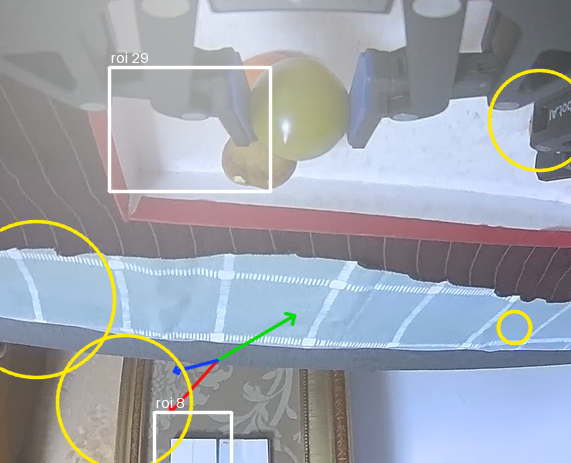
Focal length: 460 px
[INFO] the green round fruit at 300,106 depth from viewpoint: 12 centimeters.
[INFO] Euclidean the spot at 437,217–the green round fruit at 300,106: 16 centimeters.
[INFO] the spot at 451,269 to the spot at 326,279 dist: 10 centimeters.
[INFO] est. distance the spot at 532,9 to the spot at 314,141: 8 centimeters.
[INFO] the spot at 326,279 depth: 37 centimeters.
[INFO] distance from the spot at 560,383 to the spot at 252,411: 61 centimeters.
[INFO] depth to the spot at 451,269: 35 centimeters.
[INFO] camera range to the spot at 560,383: 78 centimeters.
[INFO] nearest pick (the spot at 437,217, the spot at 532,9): The spot at 532,9.
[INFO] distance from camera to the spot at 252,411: 74 centimeters.
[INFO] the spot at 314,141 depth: 13 centimeters.
